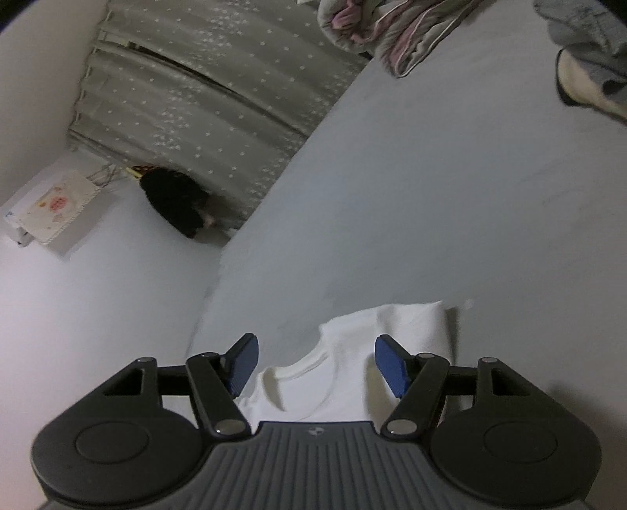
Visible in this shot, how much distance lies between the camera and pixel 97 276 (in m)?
1.805

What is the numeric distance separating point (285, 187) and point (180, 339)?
1.586m

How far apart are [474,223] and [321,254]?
27.3 centimetres

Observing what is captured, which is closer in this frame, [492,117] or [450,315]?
[450,315]

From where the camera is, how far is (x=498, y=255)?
6.85 inches

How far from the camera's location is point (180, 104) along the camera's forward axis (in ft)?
6.420

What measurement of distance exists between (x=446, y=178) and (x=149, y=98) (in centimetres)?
266.9

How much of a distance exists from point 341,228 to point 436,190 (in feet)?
0.591

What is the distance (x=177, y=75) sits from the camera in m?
1.770

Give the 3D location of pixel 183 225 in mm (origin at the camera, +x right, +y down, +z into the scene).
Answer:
(-1224, -433, 2470)

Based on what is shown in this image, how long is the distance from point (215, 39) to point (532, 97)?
2.332 meters

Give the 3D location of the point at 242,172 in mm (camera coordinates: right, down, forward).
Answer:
(-641, -878, 2401)

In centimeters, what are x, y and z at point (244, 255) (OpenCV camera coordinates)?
(-27.0, -6.2, 108.5)

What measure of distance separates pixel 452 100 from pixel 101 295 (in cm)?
234.9

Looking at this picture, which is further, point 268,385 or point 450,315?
point 268,385

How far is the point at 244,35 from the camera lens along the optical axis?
1.576 metres

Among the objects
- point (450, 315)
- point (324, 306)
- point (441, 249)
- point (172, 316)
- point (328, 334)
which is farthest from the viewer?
point (172, 316)

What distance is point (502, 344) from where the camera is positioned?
0.143 m

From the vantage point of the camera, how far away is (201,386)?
7.3 cm

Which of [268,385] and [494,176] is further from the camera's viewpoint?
[268,385]

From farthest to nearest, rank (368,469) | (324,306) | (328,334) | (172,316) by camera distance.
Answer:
(172,316) → (324,306) → (328,334) → (368,469)

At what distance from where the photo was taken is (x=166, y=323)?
2011 mm

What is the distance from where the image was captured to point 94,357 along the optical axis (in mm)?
1499
